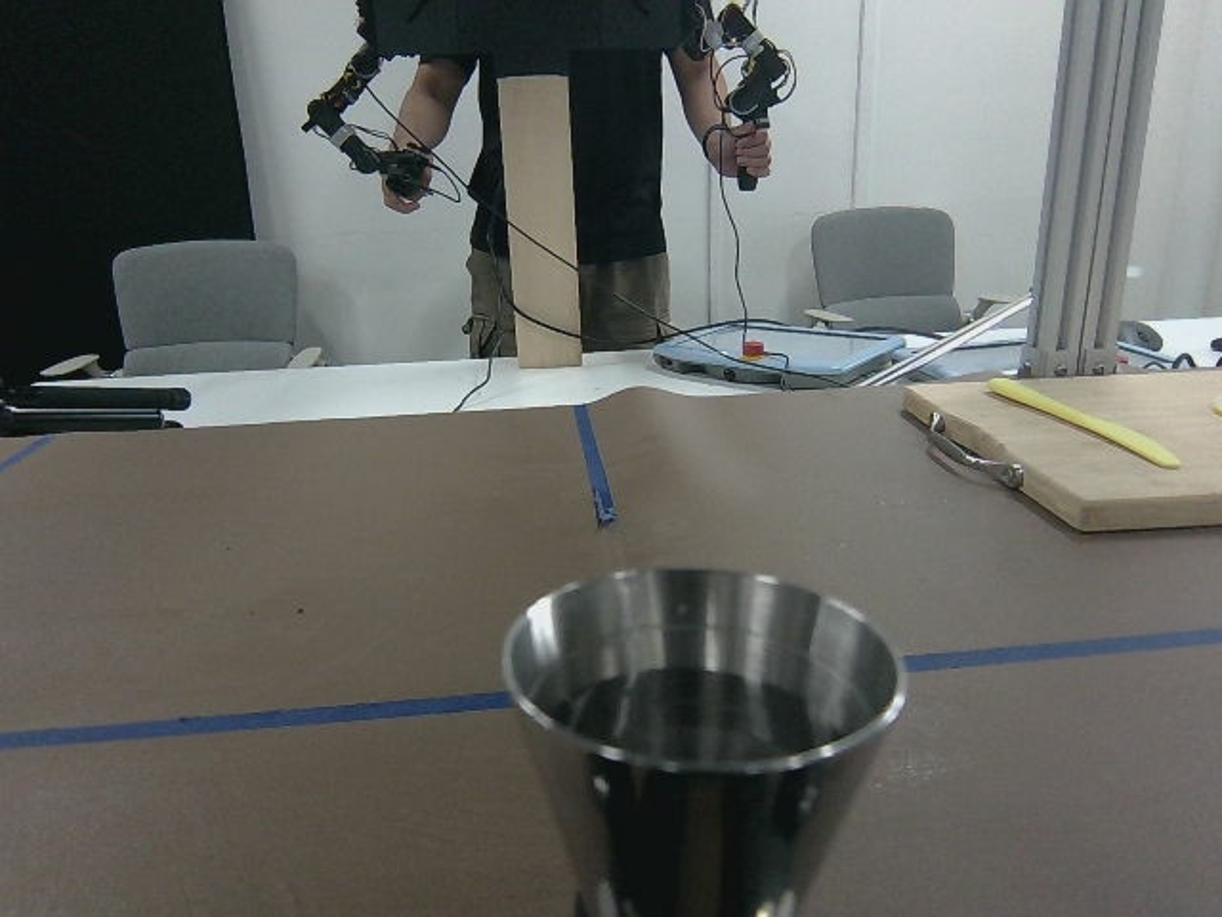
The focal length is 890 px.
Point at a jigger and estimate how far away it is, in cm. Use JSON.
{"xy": [663, 660], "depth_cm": 22.7}
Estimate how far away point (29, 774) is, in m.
0.293
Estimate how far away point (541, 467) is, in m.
0.569
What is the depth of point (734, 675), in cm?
22.3
